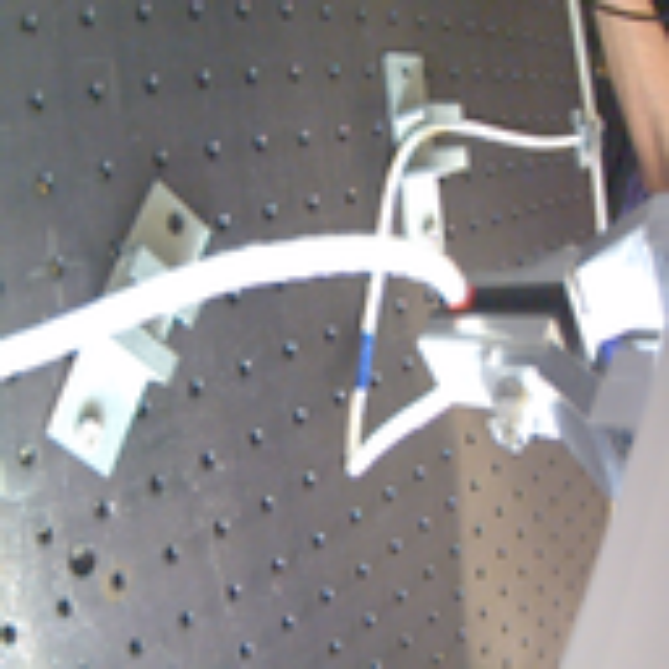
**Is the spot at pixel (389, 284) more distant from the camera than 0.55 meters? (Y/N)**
N

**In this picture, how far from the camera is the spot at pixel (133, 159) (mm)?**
215 millimeters

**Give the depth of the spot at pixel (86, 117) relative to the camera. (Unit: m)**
0.202 meters

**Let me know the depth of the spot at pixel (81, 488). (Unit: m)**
0.204 meters

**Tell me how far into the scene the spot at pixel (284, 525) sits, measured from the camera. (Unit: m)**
0.264 meters

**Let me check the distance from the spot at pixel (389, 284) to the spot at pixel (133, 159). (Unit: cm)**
14.8 centimeters

